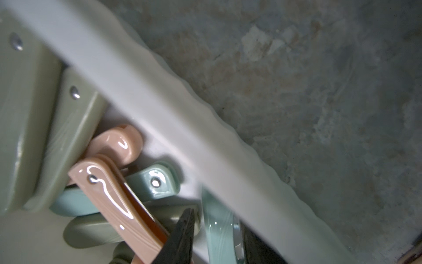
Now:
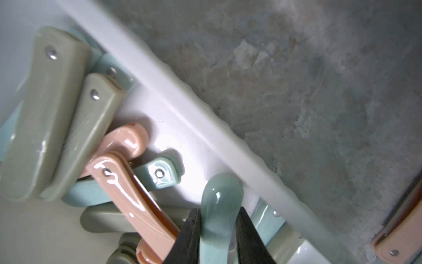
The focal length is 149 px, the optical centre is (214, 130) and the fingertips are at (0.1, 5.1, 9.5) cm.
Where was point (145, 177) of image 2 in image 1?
[140, 186]
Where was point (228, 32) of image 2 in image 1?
[236, 15]
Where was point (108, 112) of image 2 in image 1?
[92, 113]
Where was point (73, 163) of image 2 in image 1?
[57, 171]
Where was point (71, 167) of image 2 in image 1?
[55, 175]
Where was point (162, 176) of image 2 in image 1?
[158, 185]
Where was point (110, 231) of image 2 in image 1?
[97, 244]
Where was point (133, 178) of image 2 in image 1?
[123, 186]
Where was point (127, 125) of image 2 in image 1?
[117, 127]
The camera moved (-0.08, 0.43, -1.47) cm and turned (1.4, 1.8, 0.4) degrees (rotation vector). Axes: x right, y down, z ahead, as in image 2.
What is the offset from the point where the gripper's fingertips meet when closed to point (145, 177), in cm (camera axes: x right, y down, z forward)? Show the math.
Match in image 1: (140, 186)
Lens distortion: small
Without the rotation = (140, 186) rotated by (-1.4, -1.8, -0.4) degrees = (134, 192)
Disparity in y = 192 - 177 = 15 px
Pixels from centre = 192 - 130 = 62 px
Depth = (focal length * move down - pixels from centre * move ahead) / disparity = (149 * 0.43 - 62 * (-1.47)) / 15 = (64.07 - (-91.14)) / 15 = 155.21 / 15 = 10.3 cm
Right of the camera ≈ -4.8 cm
Down from the camera ≈ 3.1 cm
Offset = (right, down, depth) - fingertips = (-4.8, 3.1, 10.3) - (0.1, 5.1, 9.5) = (-4.9, -2.0, 0.8) cm
Between the fingers? no
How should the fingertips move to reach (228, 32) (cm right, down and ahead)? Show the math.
Match in image 1: (236, 15)
Lens distortion: small
Without the rotation = (236, 15) rotated by (-1.4, -1.8, -0.4) degrees = (230, 21)
Disparity in y = 21 - 32 = -11 px
Pixels from centre = 21 - 130 = -109 px
Depth = (focal length * move down - pixels from centre * move ahead) / disparity = (149 * 0.43 - (-109) * (-1.47)) / (-11) = (64.07 - 160.23) / (-11) = -96.16 / (-11) = 8.7 cm
Right of the camera ≈ 0.9 cm
Down from the camera ≈ -5.4 cm
Offset = (right, down, depth) - fingertips = (0.9, -5.4, 8.7) - (0.1, 5.1, 9.5) = (0.8, -10.5, -0.8) cm
Between the fingers? no
